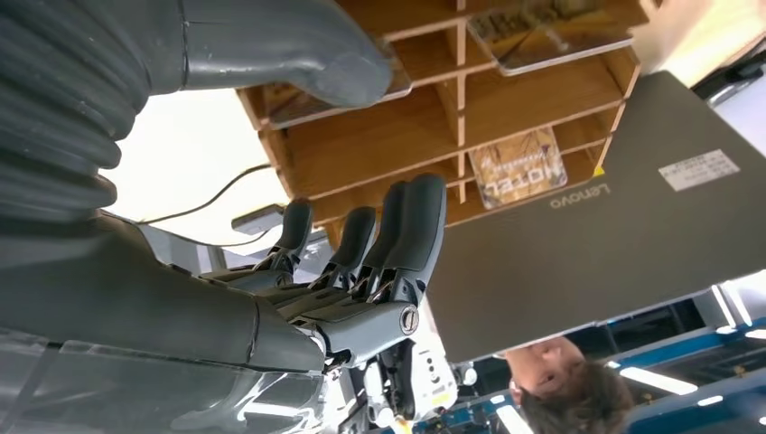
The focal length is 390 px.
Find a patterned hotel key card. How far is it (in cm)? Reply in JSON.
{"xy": [518, 168], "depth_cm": 23.7}
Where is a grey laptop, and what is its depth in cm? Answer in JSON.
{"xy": [588, 245], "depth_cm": 36.2}
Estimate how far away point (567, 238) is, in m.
0.37
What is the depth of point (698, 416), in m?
3.51
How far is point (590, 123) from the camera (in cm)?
25.3
